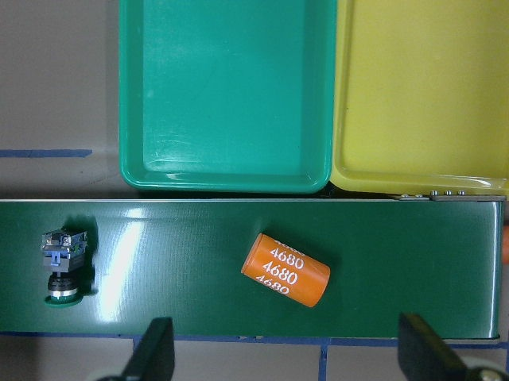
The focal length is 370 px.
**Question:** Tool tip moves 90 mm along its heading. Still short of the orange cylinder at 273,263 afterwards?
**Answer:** Yes

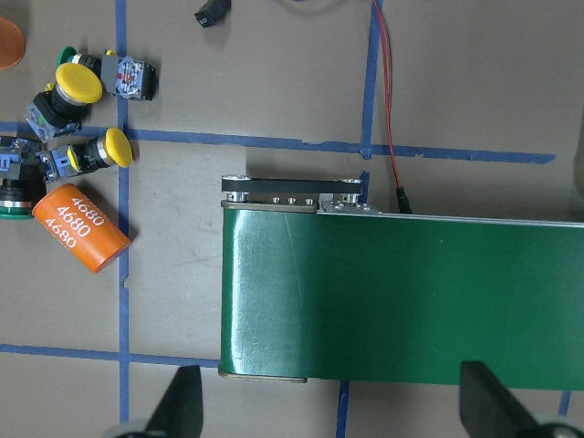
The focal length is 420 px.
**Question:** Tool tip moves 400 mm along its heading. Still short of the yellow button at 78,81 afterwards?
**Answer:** No

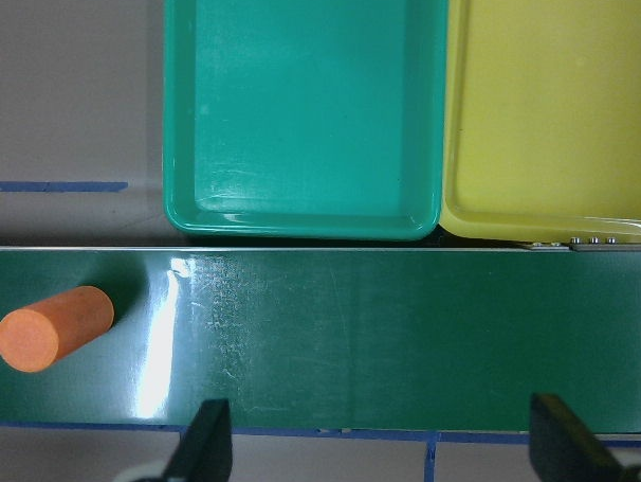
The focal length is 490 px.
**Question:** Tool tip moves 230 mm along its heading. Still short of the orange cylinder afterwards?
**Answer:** No

